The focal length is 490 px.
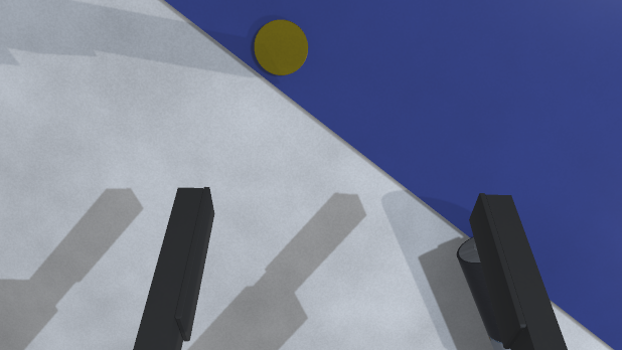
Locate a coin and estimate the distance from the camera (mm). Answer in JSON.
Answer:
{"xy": [281, 47], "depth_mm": 173}

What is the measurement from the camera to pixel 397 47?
173 mm

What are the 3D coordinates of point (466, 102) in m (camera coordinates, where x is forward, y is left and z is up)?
(0.178, -0.056, 0.026)

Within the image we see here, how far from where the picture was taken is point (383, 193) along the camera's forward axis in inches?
7.60

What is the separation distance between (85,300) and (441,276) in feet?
0.504

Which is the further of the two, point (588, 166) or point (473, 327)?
point (473, 327)

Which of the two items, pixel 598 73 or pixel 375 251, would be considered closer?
pixel 598 73

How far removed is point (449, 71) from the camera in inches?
6.89

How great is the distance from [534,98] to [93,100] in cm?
16.3

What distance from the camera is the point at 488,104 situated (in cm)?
17.8

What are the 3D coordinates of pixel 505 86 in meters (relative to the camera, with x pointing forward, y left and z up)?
(0.176, -0.070, 0.031)

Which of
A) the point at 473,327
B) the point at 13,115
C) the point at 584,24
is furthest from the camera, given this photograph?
the point at 473,327

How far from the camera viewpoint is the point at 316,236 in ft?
0.656

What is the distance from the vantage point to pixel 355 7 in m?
0.169

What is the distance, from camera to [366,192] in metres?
0.193

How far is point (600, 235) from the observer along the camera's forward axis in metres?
0.193

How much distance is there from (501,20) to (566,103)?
0.127 feet

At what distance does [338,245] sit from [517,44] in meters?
0.100
